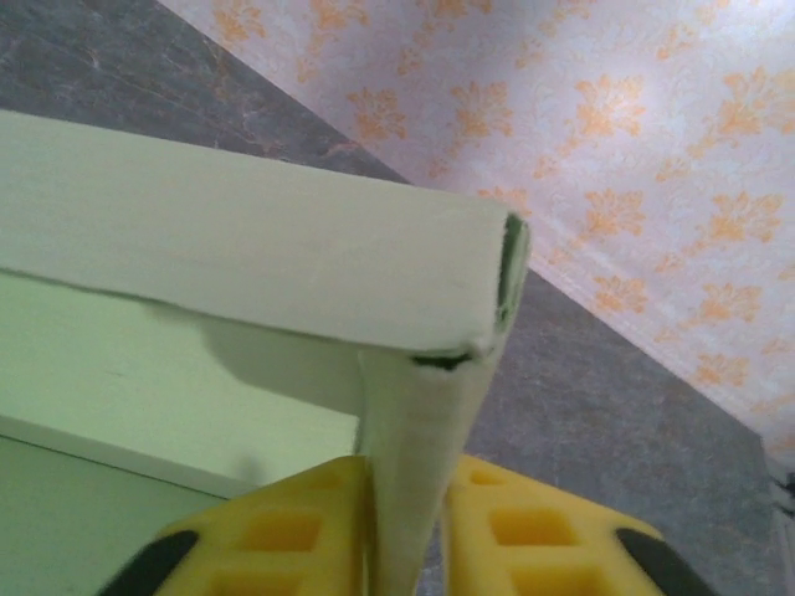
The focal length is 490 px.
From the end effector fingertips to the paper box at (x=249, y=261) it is 55 millimetres.
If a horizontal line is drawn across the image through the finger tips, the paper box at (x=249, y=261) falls above it.
